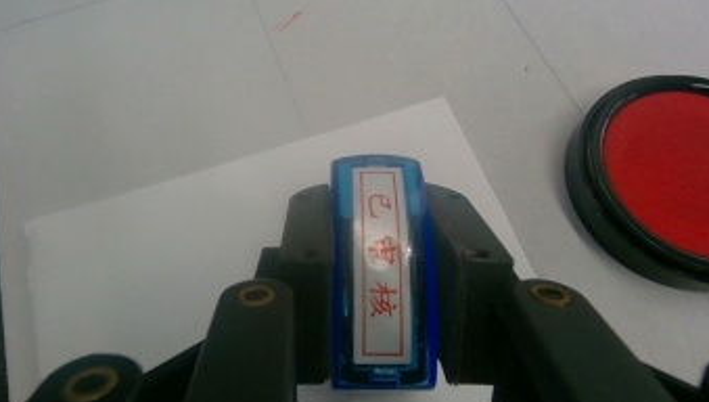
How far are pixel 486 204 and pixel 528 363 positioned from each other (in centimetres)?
8.9

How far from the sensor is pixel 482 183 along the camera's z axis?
0.151 metres

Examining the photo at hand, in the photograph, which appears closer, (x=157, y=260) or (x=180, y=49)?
(x=157, y=260)

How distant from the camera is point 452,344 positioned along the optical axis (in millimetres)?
79

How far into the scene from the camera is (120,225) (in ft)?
0.470

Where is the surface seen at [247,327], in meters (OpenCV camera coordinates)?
(-0.015, 0.017, 0.062)

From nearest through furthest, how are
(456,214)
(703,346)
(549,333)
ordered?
(549,333), (456,214), (703,346)

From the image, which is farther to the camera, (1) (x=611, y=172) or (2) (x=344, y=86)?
(2) (x=344, y=86)

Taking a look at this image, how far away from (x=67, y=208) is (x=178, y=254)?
4.3cm

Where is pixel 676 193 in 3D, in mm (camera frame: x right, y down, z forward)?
(94, -2, 137)

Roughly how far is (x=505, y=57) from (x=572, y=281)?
0.275 feet

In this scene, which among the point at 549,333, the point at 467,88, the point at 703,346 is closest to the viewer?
the point at 549,333

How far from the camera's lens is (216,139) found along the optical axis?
15.6 centimetres

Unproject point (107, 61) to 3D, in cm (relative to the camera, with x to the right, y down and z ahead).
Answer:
(-9.4, -5.3, 16.8)

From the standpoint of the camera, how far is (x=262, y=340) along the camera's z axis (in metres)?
0.060

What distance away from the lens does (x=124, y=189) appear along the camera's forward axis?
149 millimetres

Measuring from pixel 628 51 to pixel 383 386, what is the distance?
0.521 feet

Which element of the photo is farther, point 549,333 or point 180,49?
point 180,49

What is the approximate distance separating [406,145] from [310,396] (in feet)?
0.277

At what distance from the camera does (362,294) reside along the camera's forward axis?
0.268ft

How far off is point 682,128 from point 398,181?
4.35 inches

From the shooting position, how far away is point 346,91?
0.164 m

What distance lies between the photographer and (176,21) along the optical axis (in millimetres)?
175
